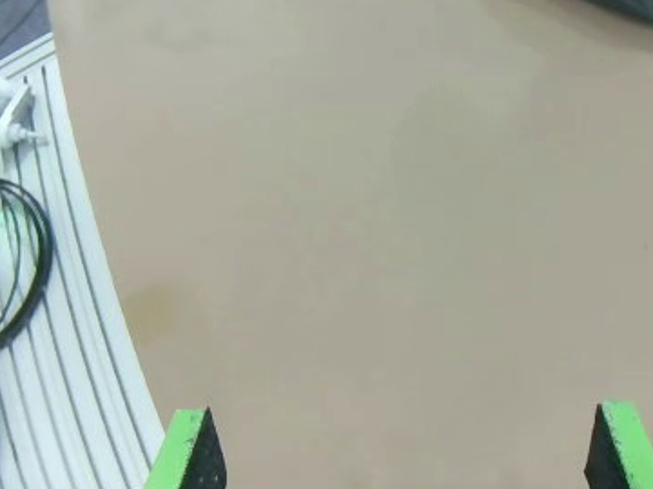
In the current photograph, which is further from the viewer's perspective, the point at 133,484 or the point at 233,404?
the point at 133,484

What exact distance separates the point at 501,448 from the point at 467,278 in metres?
0.13

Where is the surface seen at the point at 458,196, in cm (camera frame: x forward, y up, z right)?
(50.6, 3.8, 10.2)

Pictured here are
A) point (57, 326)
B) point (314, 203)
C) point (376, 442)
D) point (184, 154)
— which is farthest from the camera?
point (57, 326)

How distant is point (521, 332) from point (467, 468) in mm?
106

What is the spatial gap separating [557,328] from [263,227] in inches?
9.38

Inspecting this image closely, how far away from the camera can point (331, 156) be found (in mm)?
536

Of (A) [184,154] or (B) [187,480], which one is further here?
(A) [184,154]

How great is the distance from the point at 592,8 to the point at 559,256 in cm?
26.3

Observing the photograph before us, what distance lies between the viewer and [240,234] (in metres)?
0.52

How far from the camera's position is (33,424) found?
63.4cm

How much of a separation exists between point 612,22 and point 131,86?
458mm

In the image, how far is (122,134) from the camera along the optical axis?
22.78 inches

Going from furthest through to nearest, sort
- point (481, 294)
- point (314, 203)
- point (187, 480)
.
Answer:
point (314, 203) > point (481, 294) > point (187, 480)

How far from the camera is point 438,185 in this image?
0.51 metres

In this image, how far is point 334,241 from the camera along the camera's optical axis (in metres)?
0.51

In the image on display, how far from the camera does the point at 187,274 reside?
20.24 inches

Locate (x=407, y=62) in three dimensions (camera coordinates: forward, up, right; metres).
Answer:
(0.563, 0.161, 0.069)

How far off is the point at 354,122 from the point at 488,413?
0.26m

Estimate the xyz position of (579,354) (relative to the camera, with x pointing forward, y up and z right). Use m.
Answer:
(0.442, -0.079, 0.179)

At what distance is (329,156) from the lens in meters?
0.54

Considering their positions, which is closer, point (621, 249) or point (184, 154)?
point (621, 249)

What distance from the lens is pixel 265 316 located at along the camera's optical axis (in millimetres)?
491
